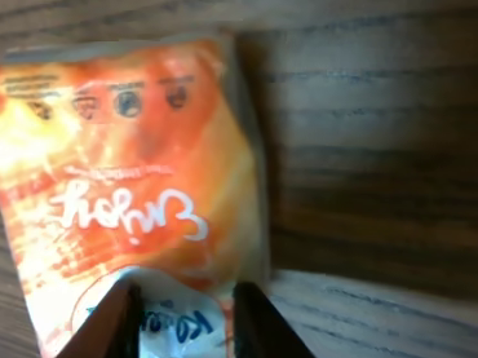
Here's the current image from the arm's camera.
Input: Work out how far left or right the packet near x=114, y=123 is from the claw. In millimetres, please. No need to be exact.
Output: 16 to the left
